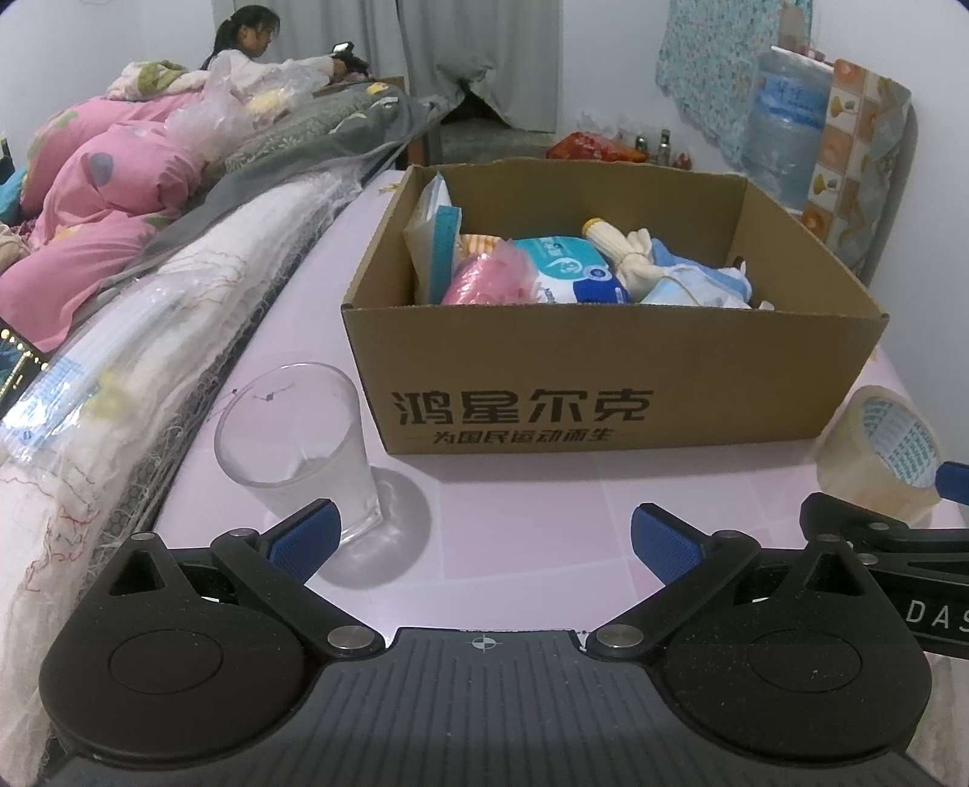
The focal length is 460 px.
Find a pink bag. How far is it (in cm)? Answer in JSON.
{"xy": [491, 279], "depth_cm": 27.0}
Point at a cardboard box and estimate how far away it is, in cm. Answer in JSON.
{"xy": [612, 370], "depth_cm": 21.8}
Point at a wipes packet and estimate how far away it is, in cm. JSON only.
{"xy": [567, 267], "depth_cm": 30.9}
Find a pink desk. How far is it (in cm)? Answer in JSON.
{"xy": [521, 503], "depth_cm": 24.6}
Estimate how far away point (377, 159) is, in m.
0.682
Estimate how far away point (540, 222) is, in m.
0.365
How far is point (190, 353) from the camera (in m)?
0.300
